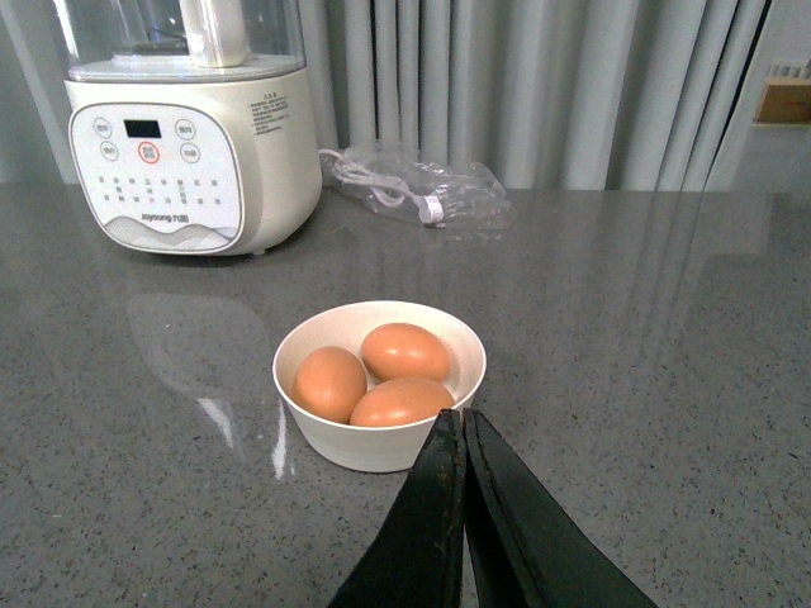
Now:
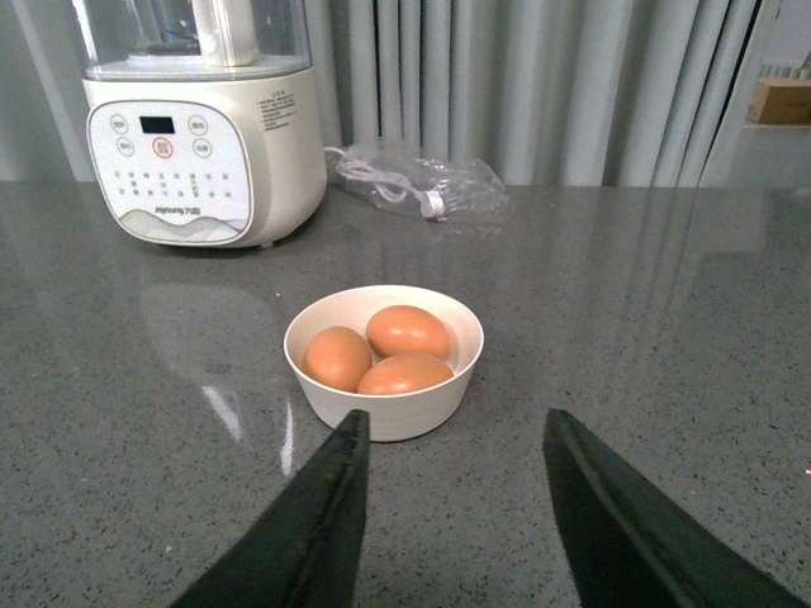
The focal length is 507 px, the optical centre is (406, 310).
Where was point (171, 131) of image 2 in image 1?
[157, 135]
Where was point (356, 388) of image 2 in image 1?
[350, 417]
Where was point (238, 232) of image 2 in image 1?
[229, 240]
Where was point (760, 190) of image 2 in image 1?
[767, 195]
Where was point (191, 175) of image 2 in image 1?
[179, 181]
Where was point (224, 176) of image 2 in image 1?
[214, 182]
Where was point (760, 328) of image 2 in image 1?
[774, 344]
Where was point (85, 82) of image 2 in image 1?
[67, 84]
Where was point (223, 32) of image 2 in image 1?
[212, 31]
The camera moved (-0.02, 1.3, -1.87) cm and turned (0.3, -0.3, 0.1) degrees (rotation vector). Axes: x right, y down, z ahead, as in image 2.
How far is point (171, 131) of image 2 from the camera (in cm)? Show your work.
Match in image 1: (157, 135)
Lens distortion: small
Without the rotation = (157, 135) rotated by (-0.3, 0.3, -0.1) degrees = (160, 139)
Parallax in x = 160 - 171 = -11 px
Pixels from centre = 160 - 406 = -246 px
Depth = (focal length × move right - pixels from centre × move ahead) / parallax = (507 × (-0.02) - (-246) × (-1.87)) / (-11) = (-10.14 - 460.02) / (-11) = -470.16 / (-11) = 42.7 cm
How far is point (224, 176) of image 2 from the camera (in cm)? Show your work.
Match in image 1: (214, 182)
Lens distortion: small
Without the rotation = (214, 182) rotated by (-0.3, 0.3, -0.1) degrees = (217, 185)
Parallax in y = 185 - 176 = 9 px, too small to triangulate
Estimated depth ≈ 44.6 cm
